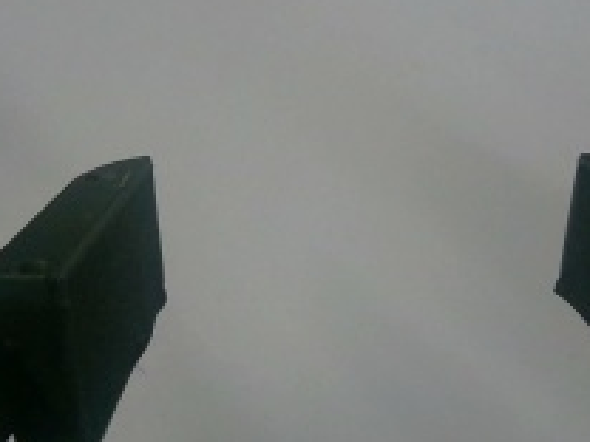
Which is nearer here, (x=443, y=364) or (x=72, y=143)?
(x=443, y=364)

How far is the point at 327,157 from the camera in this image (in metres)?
0.243

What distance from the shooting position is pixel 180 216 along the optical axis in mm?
251

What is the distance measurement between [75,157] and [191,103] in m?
0.058

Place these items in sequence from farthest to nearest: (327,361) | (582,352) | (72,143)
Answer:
(72,143), (327,361), (582,352)

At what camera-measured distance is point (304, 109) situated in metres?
0.256

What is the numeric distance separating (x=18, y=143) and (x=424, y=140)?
0.621 ft

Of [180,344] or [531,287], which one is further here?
[180,344]

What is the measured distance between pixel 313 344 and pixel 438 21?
0.144m

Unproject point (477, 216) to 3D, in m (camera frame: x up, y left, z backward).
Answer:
(0.002, -0.065, -0.215)

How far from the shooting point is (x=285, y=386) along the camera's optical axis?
0.688ft

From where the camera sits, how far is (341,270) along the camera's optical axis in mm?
222

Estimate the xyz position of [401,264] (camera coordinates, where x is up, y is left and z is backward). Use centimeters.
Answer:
(-1.5, -3.8, -21.6)

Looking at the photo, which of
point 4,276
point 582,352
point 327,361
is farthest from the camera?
point 327,361

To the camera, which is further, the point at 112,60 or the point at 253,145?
the point at 112,60

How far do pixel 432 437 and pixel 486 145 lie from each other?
0.346 feet

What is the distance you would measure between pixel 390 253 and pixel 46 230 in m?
0.154

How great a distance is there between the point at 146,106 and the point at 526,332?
18.8cm

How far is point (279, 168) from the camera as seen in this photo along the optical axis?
247 mm

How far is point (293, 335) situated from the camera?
216 millimetres

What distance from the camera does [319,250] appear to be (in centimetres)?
22.7

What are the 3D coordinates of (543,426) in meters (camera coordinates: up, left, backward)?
(-0.061, -0.074, -0.182)

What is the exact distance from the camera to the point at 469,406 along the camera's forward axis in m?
0.190
